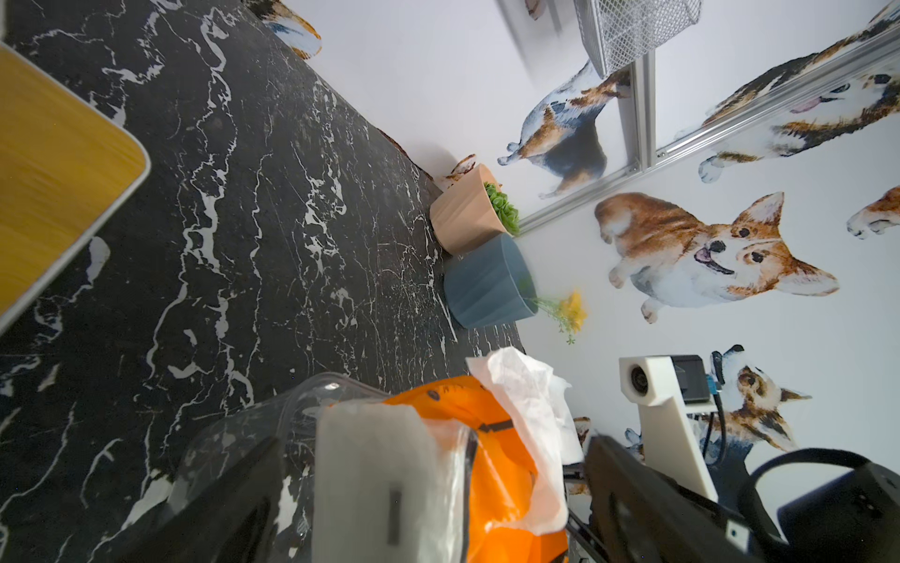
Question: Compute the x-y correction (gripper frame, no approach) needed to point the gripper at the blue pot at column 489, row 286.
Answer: It's 73mm to the right and 139mm down.

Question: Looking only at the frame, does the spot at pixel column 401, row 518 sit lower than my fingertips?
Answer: Yes.

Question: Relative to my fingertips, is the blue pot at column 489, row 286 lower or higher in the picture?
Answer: The blue pot at column 489, row 286 is higher in the picture.

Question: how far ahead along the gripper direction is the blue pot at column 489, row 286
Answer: It's 352mm.

